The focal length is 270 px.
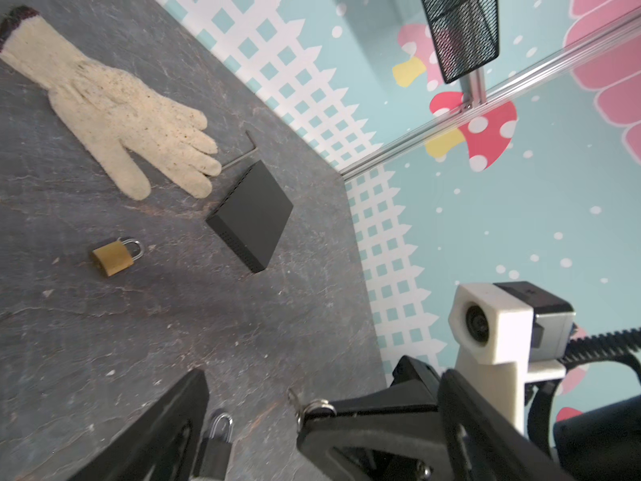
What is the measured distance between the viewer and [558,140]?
0.625 metres

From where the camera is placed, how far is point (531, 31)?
58.9 cm

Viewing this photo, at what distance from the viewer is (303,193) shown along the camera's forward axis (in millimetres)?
612

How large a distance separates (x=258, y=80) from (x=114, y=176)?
1.395ft

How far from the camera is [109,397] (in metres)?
0.220

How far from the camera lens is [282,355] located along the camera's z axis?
1.304ft

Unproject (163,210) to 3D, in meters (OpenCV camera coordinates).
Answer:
(-0.181, -0.033, 0.308)

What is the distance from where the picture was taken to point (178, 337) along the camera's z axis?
0.280 meters

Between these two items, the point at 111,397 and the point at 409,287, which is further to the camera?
the point at 409,287

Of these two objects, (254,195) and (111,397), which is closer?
(111,397)

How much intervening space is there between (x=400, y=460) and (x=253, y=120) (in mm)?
538

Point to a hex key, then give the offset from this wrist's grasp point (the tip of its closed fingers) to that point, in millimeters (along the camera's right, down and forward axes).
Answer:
(243, 156), offset (-131, -183, 362)

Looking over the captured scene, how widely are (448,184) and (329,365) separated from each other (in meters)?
0.554

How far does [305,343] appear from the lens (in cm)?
45.3

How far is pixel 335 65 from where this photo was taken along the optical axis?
59.0cm

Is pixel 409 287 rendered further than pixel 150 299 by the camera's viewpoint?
Yes

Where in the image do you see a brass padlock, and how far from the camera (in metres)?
(115, 255), 0.243 metres

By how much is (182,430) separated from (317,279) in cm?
46.6

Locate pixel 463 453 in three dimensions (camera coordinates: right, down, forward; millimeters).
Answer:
(43, 60, 82)
